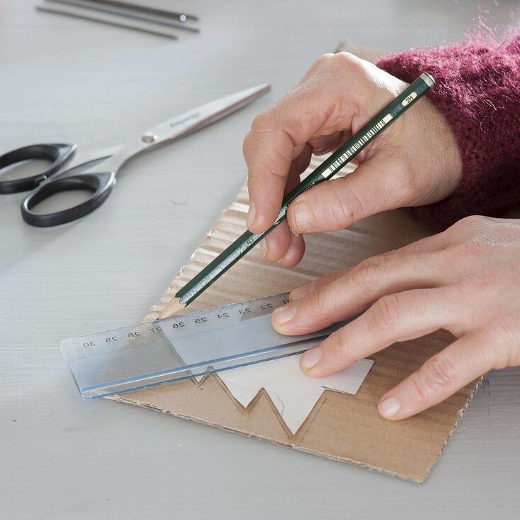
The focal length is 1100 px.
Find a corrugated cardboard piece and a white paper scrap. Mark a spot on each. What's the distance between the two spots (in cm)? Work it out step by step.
Corrugated cardboard piece: pixel (332, 410), depth ≈ 46.7 cm
White paper scrap: pixel (291, 386), depth ≈ 47.7 cm
Offset across the image ≈ 2.0 cm
Depth offset = 47.7 - 46.7 = 1.0 cm
Distance = sqrt(offset across the image^2 + depth offset^2) = sqrt(2.0^2 + 1.0^2) = 2.2 cm
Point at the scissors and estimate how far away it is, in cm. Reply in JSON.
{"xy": [99, 160], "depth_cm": 60.8}
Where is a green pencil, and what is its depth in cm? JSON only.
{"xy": [302, 187], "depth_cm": 50.3}
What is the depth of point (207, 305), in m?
0.520
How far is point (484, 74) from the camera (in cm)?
53.6
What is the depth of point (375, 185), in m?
0.512
